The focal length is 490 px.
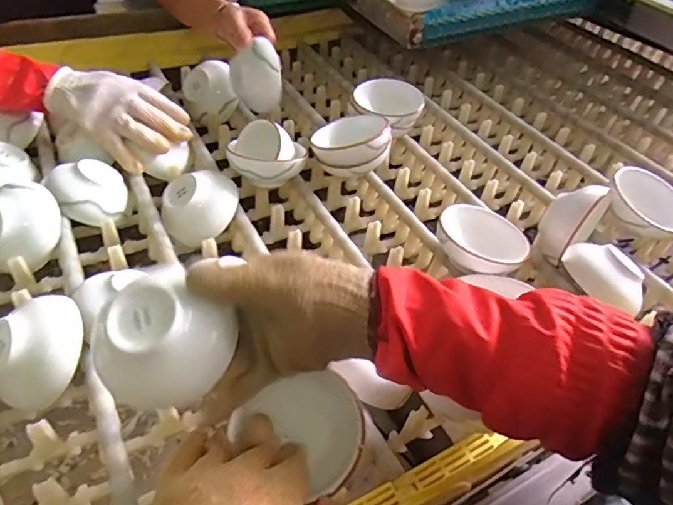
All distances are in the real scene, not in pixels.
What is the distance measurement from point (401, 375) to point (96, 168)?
498 mm

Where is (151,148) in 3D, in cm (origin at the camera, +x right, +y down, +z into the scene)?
(-25.4, -14.3, 67.1)

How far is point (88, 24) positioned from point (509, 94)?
811 mm

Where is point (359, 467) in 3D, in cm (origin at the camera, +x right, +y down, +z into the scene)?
(2.0, 18.5, 41.9)

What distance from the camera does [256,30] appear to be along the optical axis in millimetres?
732

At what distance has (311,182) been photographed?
0.757 metres

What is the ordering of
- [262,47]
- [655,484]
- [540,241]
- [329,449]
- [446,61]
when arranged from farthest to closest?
1. [446,61]
2. [262,47]
3. [540,241]
4. [329,449]
5. [655,484]

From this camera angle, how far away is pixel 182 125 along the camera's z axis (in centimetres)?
69.5

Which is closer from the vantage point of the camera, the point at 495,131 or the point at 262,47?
the point at 262,47

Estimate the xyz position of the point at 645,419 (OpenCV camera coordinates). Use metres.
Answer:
(0.175, 0.095, 0.277)

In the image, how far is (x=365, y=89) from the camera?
0.751 meters

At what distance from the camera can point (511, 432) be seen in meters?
0.337

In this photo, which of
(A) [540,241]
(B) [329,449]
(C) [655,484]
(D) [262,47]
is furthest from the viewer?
(D) [262,47]

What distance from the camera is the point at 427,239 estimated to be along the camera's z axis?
2.070 ft

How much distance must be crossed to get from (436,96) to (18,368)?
82.8 cm

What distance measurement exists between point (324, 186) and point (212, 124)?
23.6 centimetres

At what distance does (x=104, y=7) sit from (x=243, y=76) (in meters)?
0.465

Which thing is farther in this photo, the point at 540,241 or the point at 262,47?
the point at 262,47

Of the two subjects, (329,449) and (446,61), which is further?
(446,61)

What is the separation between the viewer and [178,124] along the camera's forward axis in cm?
69.1

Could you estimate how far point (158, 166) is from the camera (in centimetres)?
69.3

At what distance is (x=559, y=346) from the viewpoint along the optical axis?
306mm

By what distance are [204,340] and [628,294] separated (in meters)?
0.463
